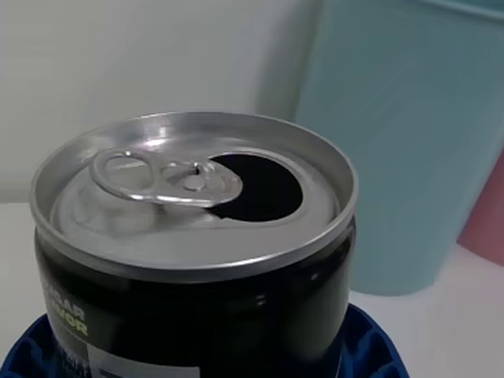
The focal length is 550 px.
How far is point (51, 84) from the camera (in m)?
0.41
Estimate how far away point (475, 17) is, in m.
0.31
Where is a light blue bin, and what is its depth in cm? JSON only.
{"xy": [423, 91], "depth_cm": 33.9}
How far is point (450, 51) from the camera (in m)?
0.32
